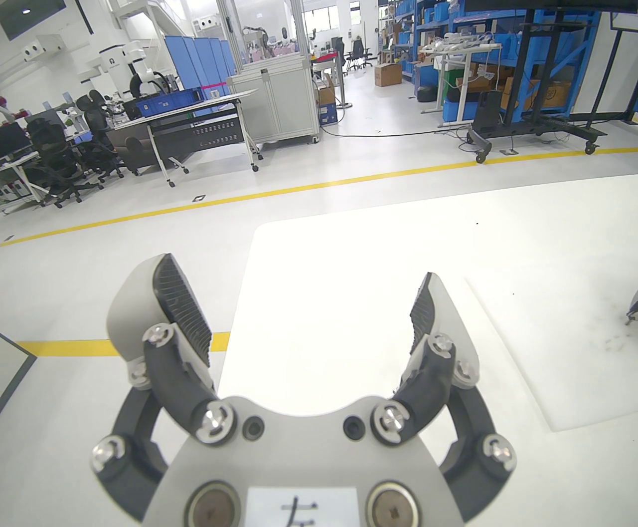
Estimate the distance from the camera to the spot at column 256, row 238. The distance from the camera to the spot at column 256, row 238 is 0.48 metres.
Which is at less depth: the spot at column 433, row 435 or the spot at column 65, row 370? Weighing the spot at column 433, row 435 against the spot at column 65, row 370 for camera distance, the nearer is the spot at column 433, row 435.
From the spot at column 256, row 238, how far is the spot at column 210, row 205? Measured point to point, the spot at column 256, row 238 and the spot at column 210, row 205 are 2.03 metres apart.
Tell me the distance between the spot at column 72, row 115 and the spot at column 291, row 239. A string stretched from the spot at column 72, row 115 to the spot at column 291, row 239 would measure 5.01 metres.
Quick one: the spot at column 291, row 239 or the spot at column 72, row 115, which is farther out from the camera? Comparing the spot at column 72, row 115 with the spot at column 291, row 239, the object at greater depth is the spot at column 72, row 115.
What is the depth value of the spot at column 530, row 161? From where the picture was taken, the spot at column 530, row 161 is about 1.88 metres away.
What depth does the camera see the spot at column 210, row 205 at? The depth of the spot at column 210, row 205 is 2.26 metres.
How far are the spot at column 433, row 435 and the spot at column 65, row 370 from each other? As the crow flies, the spot at column 433, row 435 to the spot at column 65, row 370 is 1.83 metres.
